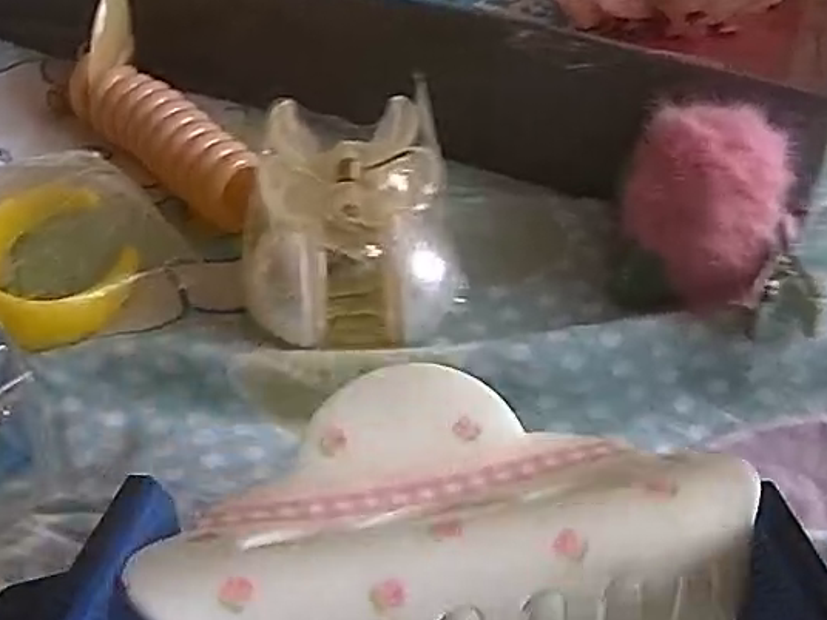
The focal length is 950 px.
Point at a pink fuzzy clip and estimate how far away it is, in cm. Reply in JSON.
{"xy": [710, 167], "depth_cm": 16.2}
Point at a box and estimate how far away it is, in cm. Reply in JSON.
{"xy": [548, 104], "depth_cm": 19.8}
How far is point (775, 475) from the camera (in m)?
0.15
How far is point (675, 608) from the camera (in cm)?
10.3
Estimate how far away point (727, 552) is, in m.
0.10
